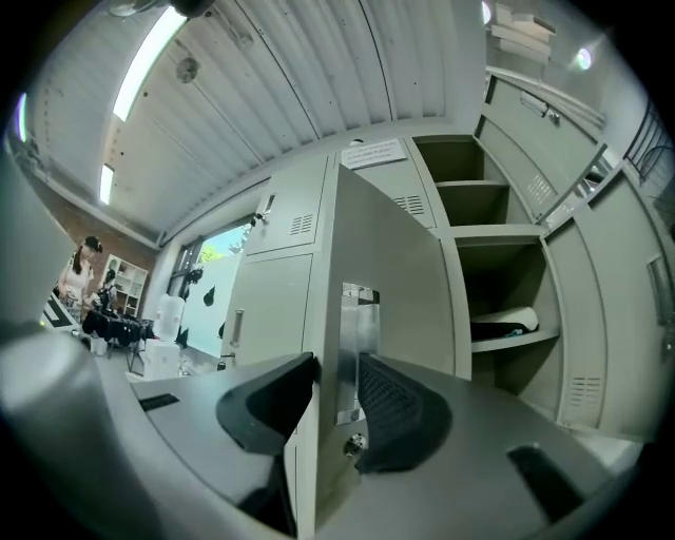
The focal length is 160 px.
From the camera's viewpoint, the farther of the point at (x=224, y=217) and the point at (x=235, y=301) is the point at (x=224, y=217).
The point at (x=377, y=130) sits 1092mm from the camera.
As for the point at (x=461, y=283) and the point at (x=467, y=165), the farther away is the point at (x=467, y=165).
